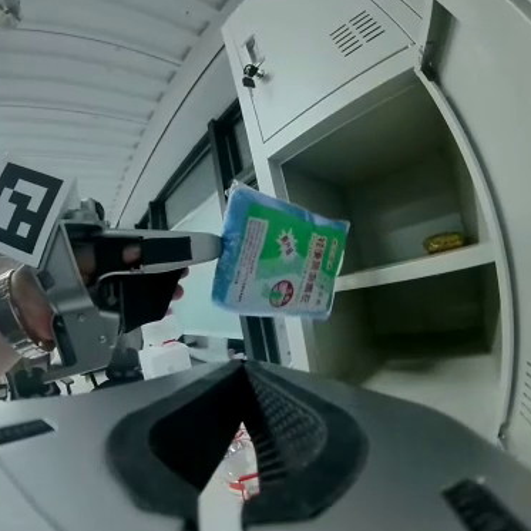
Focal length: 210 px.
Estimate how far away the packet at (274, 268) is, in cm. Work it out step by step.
Real size ≈ 11.4 cm
Edges: (263, 316), (291, 204)
Apparent size = √((291 - 263)² + (316 - 204)²) = 115 px
Depth = focal length · real size / apparent size = 210 · 11.4 / 115 = 20.8 cm
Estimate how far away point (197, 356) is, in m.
2.455
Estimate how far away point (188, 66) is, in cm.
132.0
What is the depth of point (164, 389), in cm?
6.7
